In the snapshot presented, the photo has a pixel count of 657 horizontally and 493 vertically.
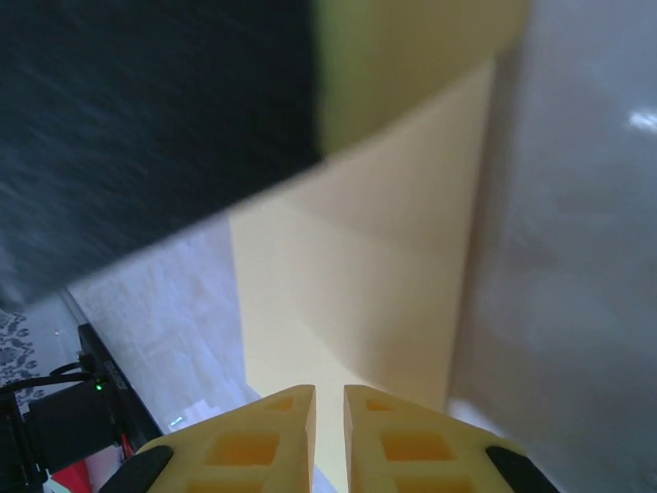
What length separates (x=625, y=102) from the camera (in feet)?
0.203

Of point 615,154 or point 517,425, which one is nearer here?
point 615,154

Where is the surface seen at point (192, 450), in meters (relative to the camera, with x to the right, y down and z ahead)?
(-0.021, 0.031, 0.063)

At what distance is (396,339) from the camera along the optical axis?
0.108 m

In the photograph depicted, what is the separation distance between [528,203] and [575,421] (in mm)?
43

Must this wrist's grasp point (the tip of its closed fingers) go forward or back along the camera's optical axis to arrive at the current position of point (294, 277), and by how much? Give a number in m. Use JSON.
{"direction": "forward", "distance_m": 0.041}

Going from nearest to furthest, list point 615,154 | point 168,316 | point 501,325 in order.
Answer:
point 615,154, point 501,325, point 168,316

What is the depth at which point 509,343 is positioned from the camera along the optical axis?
8.4cm

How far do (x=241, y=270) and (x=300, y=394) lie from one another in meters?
0.082

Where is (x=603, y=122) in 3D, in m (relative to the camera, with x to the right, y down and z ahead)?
(0.044, -0.021, 0.064)

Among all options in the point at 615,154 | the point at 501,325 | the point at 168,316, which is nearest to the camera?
the point at 615,154

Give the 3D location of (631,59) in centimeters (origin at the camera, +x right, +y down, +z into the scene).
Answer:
(4.6, -2.9, 6.0)

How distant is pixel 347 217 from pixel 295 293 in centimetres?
4.0

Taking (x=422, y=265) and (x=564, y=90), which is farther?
(x=422, y=265)

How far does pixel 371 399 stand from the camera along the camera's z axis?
3.20 inches

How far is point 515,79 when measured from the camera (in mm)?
72

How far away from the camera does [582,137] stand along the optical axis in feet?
0.219

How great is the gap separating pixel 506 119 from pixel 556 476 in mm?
73

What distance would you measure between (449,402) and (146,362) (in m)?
0.251

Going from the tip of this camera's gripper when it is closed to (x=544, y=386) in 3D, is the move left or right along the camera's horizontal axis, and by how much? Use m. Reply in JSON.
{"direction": "right", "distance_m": 0.043}

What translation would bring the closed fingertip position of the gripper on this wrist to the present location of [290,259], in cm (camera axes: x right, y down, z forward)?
(-1.3, -3.3, 3.9)

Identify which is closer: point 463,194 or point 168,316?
point 463,194

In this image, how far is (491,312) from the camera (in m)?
0.086

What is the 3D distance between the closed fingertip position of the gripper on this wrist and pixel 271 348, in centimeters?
6.6

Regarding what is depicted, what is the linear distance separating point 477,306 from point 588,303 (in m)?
0.021

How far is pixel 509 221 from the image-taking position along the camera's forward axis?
0.079 meters

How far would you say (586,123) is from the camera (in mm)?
66
